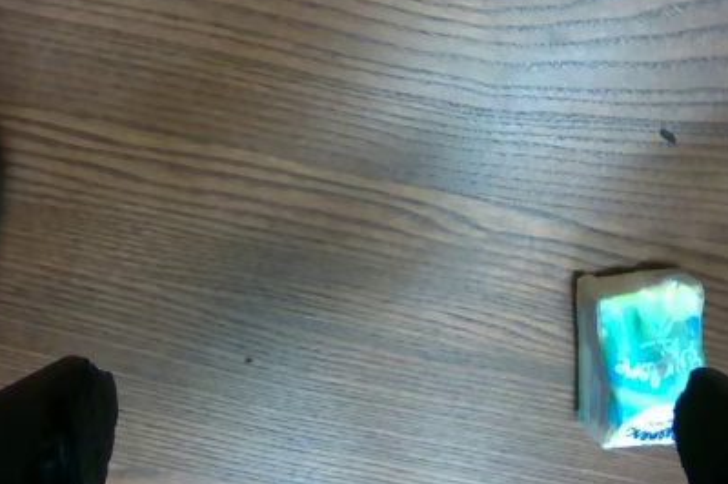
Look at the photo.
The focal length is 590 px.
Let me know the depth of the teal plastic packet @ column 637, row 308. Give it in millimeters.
About 249 millimeters.
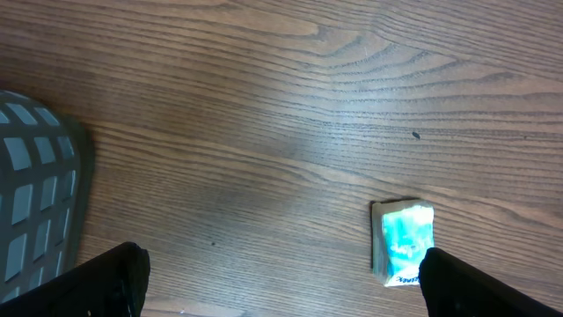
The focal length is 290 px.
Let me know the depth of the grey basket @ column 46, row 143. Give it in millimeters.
About 184 millimeters.
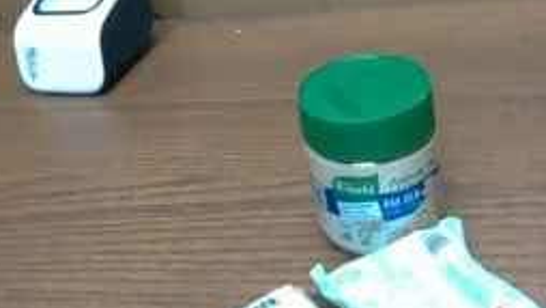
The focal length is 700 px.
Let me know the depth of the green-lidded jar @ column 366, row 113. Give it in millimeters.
About 321 millimeters.
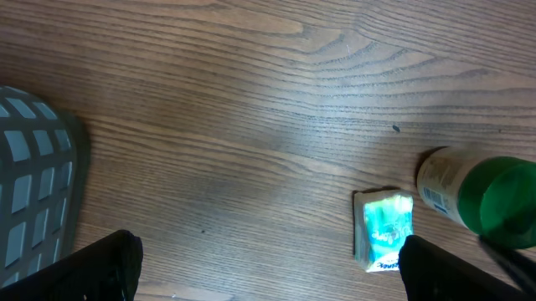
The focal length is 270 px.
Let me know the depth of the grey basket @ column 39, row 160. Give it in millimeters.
About 178 millimeters.
